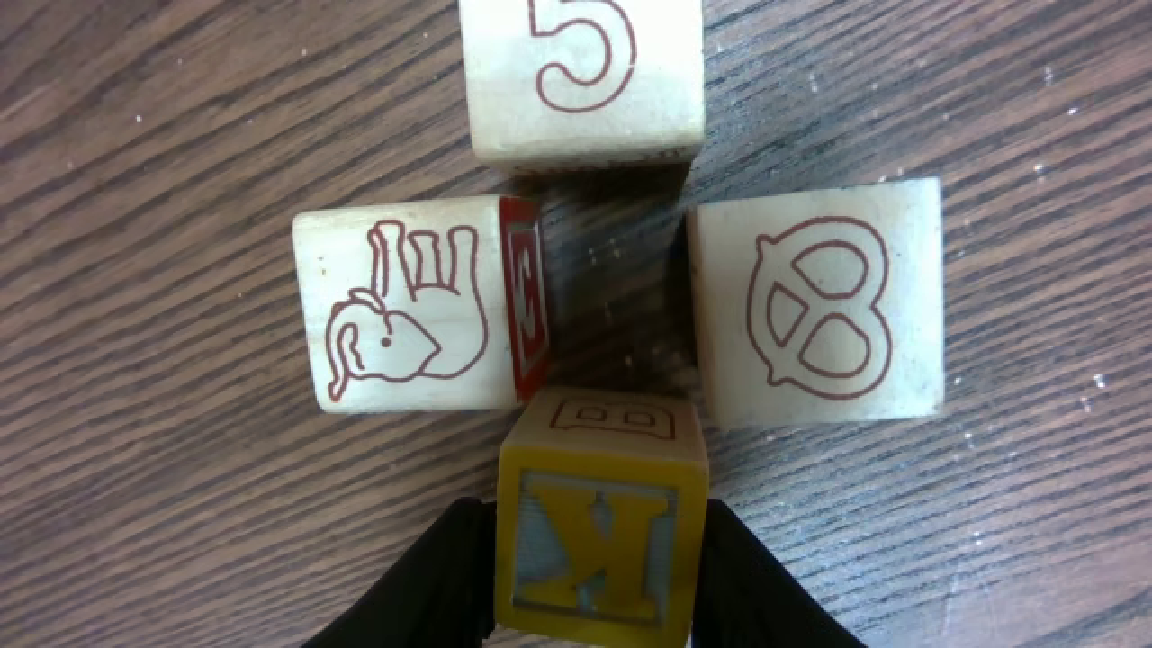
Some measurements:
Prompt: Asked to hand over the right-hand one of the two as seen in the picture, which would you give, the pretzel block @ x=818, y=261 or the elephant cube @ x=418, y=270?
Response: the pretzel block

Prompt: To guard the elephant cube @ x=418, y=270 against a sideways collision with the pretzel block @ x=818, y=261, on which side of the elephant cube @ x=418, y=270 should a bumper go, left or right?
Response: right

